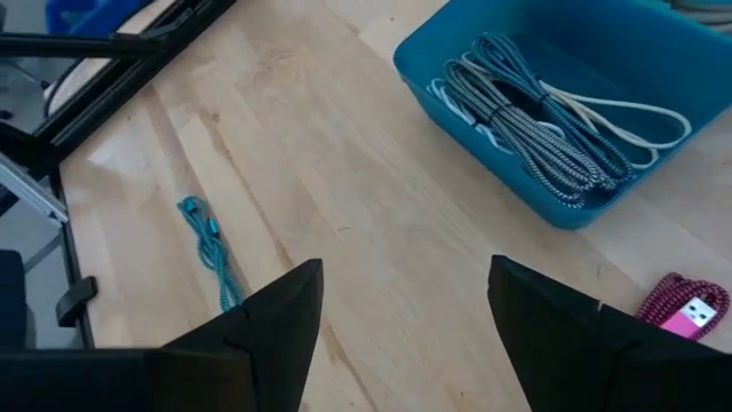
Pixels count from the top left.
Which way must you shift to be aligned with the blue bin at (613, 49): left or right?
Right
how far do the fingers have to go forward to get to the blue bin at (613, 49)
18.8cm
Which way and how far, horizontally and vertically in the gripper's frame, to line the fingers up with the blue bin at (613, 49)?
16.3cm to the right and 6.9cm up
